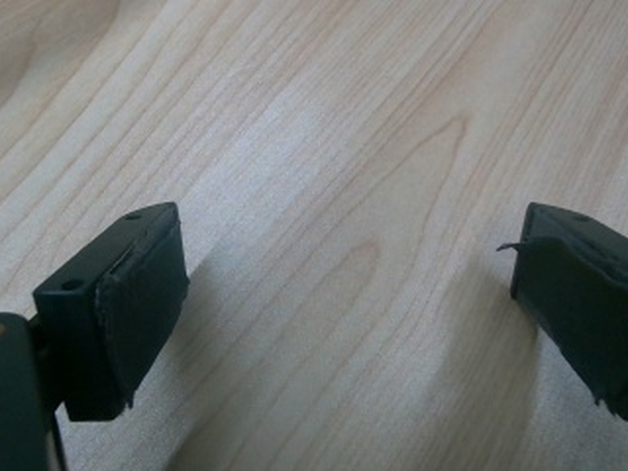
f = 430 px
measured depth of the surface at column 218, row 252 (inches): 4.2
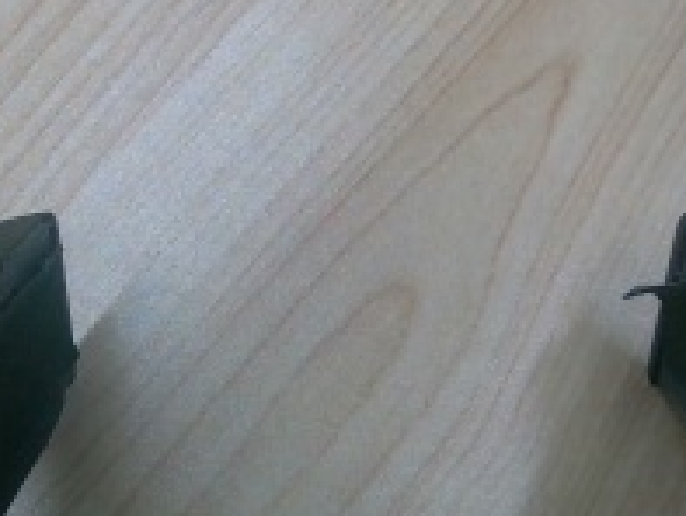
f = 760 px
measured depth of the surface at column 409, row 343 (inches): 4.1
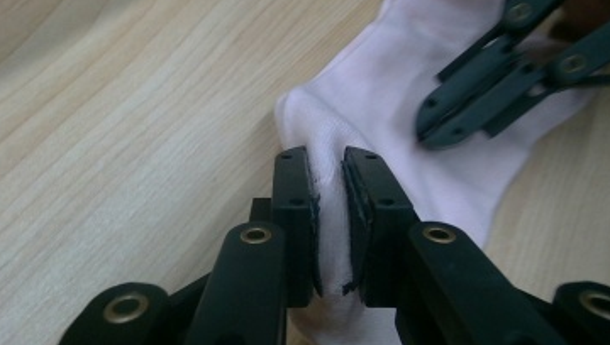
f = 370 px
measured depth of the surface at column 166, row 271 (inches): 4.2
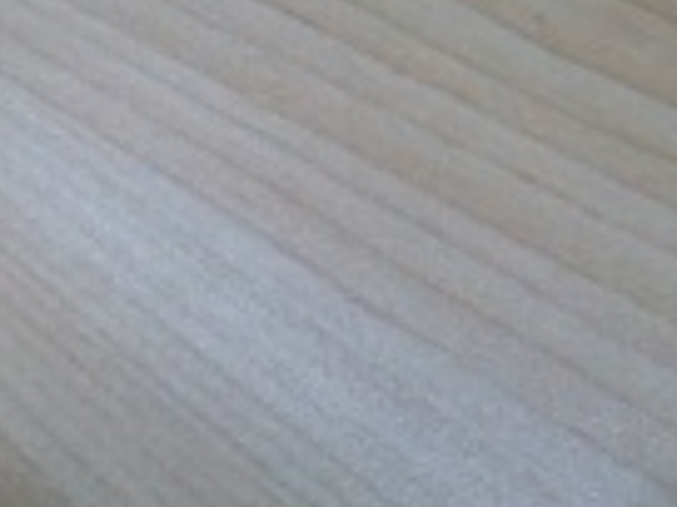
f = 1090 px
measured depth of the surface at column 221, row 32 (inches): 5.4
